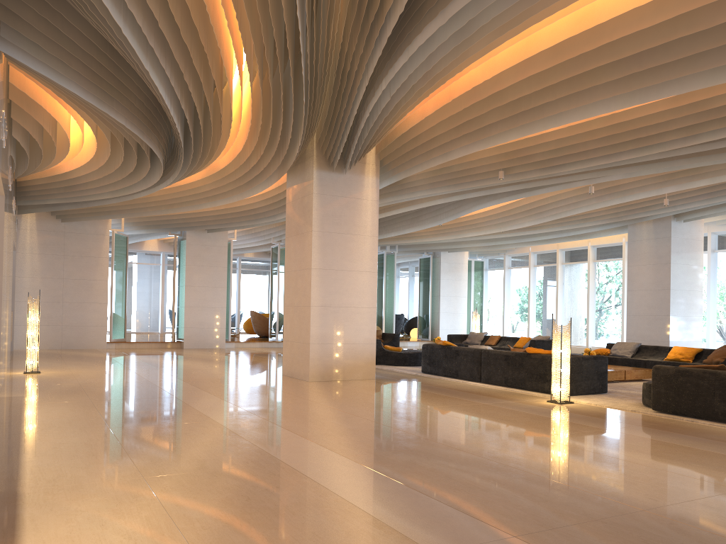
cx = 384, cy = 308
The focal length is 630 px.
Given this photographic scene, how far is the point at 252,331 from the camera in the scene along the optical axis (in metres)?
24.6

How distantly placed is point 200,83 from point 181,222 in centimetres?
1061

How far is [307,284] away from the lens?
10.5 m

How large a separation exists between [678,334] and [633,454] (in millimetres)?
11023

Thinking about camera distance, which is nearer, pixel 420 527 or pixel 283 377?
pixel 420 527

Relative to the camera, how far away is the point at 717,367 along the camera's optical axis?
23.3ft

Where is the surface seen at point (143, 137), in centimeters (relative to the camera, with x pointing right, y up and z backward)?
(-337, 239, -879)

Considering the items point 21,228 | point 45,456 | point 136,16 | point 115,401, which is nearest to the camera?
point 45,456

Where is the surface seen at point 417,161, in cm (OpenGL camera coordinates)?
(54, 239, -1019)

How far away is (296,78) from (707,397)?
7.18 m

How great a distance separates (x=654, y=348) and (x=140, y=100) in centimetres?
1098

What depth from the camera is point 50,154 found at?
38.6ft

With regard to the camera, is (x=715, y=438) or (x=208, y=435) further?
(x=715, y=438)

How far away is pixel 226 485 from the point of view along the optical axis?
4.09 meters

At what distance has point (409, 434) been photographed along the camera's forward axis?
597 cm

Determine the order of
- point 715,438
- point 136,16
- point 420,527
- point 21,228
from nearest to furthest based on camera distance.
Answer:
point 420,527
point 136,16
point 715,438
point 21,228

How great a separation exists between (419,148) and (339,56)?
2.82m

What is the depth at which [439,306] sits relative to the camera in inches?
917

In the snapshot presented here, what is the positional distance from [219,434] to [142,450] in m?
0.84

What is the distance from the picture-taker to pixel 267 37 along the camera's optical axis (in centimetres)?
650

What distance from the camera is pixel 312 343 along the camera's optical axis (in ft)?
34.1

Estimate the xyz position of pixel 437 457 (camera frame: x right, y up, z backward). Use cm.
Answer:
(42, -119, -503)
